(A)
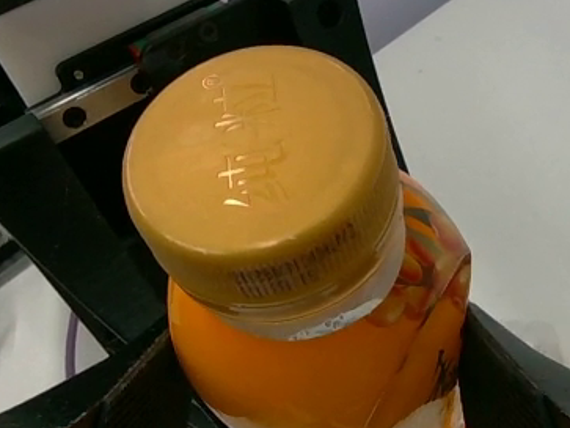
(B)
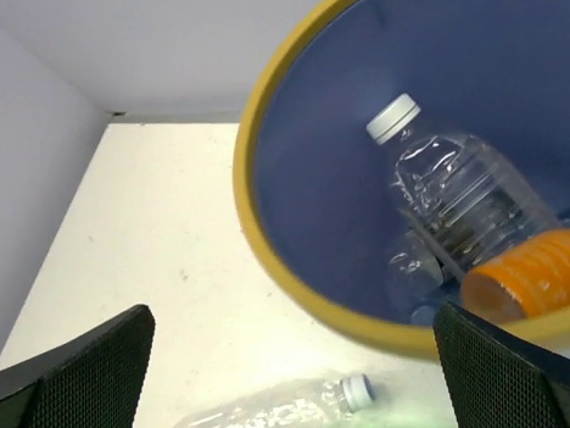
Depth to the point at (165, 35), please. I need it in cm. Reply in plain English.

It's 64.5 cm away.

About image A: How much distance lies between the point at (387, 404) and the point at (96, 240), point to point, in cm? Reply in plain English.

Roughly 8.4 cm in a straight line.

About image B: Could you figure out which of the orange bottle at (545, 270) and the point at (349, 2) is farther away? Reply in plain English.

The point at (349, 2) is the farther one.

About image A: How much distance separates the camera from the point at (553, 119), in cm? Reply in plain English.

The depth is 52.8 cm.

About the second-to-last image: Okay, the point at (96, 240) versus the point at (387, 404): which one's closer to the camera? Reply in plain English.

The point at (387, 404) sits closer.

